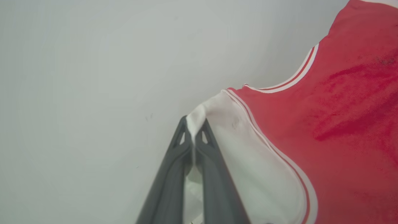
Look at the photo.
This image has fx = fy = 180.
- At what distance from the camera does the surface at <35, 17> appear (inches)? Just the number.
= 11
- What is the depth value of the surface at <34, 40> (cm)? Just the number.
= 29
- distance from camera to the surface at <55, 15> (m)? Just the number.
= 0.29
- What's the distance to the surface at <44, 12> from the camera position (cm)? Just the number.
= 28
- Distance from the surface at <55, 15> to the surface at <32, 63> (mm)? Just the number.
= 92
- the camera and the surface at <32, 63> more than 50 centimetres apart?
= No
